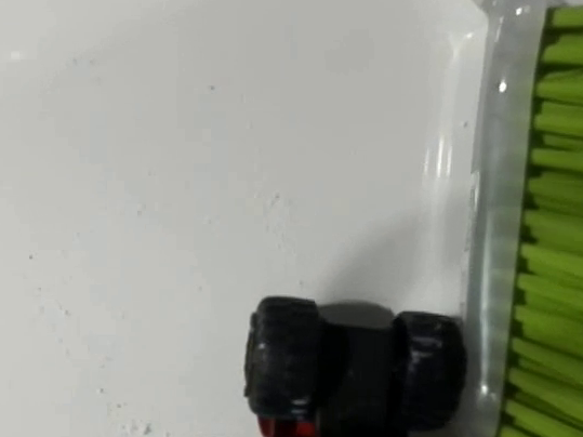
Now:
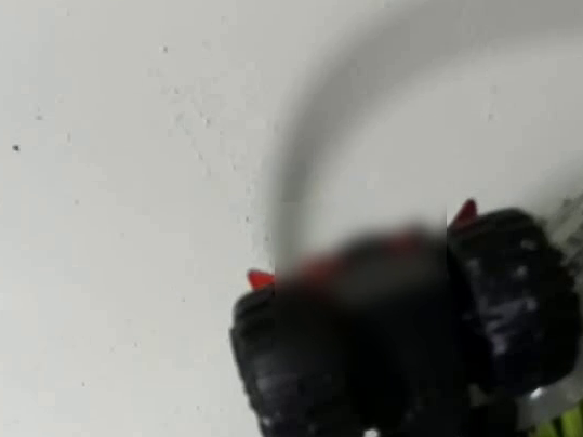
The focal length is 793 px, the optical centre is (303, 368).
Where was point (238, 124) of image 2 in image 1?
[91, 316]
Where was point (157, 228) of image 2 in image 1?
[21, 401]
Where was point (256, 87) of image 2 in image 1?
[105, 286]
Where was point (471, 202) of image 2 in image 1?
hidden
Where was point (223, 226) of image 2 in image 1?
[79, 398]
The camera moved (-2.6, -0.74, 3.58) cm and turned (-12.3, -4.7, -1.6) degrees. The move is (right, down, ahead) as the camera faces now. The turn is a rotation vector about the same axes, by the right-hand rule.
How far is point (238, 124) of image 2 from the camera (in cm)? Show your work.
Same point in image 1: (91, 316)
Lens distortion: small
With the camera's turn undone = (91, 316) rotated by (12.3, 4.7, 1.6) degrees = (157, 137)
Parallax in x = 157 - 238 = -81 px
Pixels from centre = 157 - 303 = -146 px
Depth = (focal length * move right - pixels from centre * move ahead) / parallax = (793 * (-2.6) - (-146) * 3.58) / (-81) = (-2061.8 - (-522.68)) / (-81) = -1539.12 / (-81) = 19.0 cm
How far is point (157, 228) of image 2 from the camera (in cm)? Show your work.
Same point in image 1: (21, 401)
Lens distortion: small
With the camera's turn undone = (21, 401) rotated by (12.3, 4.7, 1.6) degrees = (90, 224)
Parallax in x = 90 - 157 = -67 px
Pixels from centre = 90 - 303 = -213 px
Depth = (focal length * move right - pixels from centre * move ahead) / parallax = (793 * (-2.6) - (-213) * 3.58) / (-67) = (-2061.8 - (-762.54)) / (-67) = -1299.26 / (-67) = 19.4 cm
